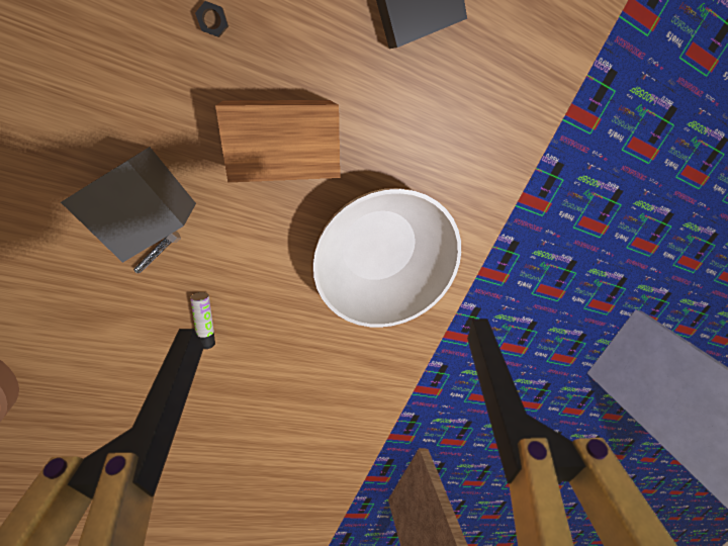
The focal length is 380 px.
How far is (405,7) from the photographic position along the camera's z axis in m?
0.237

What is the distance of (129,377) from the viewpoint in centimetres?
34.3

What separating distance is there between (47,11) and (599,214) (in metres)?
1.526

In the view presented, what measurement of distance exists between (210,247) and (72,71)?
13.7 centimetres

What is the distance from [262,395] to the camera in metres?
0.386

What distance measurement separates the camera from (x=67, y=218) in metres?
0.271

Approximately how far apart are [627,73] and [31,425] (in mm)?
1528

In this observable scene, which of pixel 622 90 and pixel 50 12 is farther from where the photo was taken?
pixel 622 90

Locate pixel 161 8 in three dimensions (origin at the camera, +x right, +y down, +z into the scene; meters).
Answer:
(-0.122, -0.159, 0.228)

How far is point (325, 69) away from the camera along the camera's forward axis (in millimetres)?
262

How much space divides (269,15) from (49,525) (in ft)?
0.885

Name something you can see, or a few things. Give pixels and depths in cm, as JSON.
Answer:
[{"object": "bolt", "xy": [157, 252], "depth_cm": 28.9}, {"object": "battery", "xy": [203, 319], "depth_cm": 31.6}, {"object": "bowl", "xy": [386, 257], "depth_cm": 33.7}, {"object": "cube", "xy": [132, 205], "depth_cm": 23.2}, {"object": "nut", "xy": [201, 21], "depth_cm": 22.9}, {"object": "block", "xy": [279, 140], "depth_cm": 23.8}]

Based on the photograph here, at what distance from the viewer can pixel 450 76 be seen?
0.281 meters

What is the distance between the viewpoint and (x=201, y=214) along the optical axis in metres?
0.290

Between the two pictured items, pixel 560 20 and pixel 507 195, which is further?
pixel 507 195

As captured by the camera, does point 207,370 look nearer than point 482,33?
No

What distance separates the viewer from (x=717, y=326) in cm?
180.8

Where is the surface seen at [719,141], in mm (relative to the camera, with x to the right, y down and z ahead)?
(1230, -457, 1315)
